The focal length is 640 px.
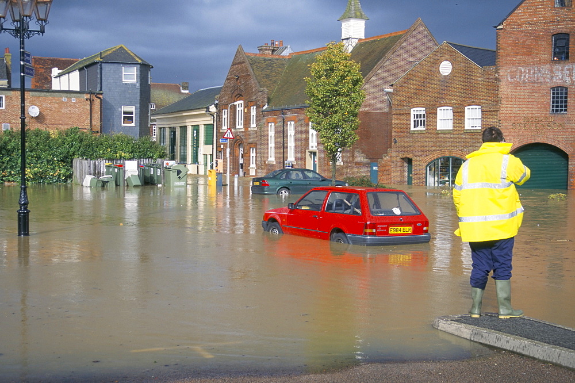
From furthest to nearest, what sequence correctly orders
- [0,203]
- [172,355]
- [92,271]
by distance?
[0,203] > [92,271] > [172,355]

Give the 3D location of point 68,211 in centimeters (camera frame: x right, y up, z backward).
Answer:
(-688, -64, -2016)

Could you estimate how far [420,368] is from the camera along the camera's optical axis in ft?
18.0

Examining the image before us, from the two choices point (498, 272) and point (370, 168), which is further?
point (370, 168)

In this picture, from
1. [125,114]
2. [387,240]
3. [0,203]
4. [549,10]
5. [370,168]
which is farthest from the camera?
[125,114]

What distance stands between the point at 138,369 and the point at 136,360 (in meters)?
0.26

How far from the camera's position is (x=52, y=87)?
6738 centimetres

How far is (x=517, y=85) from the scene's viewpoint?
34.6 m

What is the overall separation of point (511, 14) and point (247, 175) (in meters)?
25.4

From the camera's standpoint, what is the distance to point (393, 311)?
299 inches

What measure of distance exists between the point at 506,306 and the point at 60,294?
553 centimetres

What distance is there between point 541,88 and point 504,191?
29955 millimetres

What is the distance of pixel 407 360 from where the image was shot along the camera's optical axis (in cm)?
575

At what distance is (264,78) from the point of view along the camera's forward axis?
2032 inches

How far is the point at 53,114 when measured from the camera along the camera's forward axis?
4869 cm

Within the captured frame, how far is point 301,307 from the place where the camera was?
772cm

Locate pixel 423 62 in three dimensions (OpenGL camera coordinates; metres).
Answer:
(8.08, 7.67, -38.19)

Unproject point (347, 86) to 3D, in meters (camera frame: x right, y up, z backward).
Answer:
(2.99, 5.27, -32.25)

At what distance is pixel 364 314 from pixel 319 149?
3683 cm

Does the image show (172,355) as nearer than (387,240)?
Yes

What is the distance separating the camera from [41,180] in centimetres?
3653

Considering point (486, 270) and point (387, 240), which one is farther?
point (387, 240)

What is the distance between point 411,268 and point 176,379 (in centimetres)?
614
